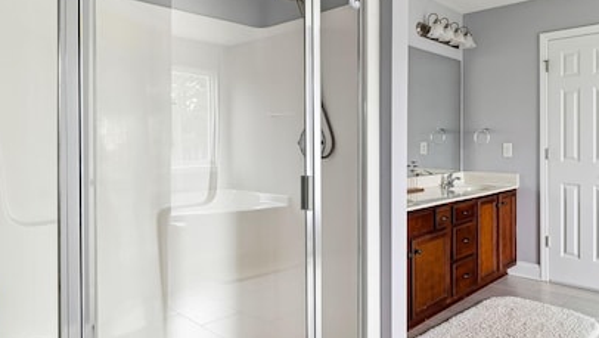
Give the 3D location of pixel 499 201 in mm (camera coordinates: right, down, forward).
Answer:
(1691, 278, 3447)

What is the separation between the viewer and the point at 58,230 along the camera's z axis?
1.27 metres

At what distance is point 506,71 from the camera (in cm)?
375

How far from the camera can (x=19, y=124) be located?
1.56 m

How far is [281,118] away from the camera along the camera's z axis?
1931 mm

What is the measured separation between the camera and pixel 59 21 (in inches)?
48.4

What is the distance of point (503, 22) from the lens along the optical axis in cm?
374

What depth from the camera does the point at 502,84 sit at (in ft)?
12.4

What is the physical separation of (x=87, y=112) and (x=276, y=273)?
112cm

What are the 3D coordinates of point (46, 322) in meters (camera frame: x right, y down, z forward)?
(-0.78, 0.48, 1.54)

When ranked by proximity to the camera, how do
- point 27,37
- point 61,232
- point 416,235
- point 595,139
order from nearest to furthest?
point 61,232 < point 27,37 < point 416,235 < point 595,139

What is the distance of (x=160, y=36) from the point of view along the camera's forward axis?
189cm

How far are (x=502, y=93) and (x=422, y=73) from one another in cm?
90

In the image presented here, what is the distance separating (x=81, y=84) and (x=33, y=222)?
55cm

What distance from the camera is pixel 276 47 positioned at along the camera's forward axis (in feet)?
6.36

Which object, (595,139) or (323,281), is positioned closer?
(323,281)

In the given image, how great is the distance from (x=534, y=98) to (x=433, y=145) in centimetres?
103

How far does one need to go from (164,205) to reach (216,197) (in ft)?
0.70

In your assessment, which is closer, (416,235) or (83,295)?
(83,295)

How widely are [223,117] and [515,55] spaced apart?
9.91 ft

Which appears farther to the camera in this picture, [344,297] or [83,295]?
[344,297]

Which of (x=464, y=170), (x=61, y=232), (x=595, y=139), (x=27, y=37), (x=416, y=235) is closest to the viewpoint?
(x=61, y=232)

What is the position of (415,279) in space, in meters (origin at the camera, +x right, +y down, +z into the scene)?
(0.72, 0.68, 2.61)
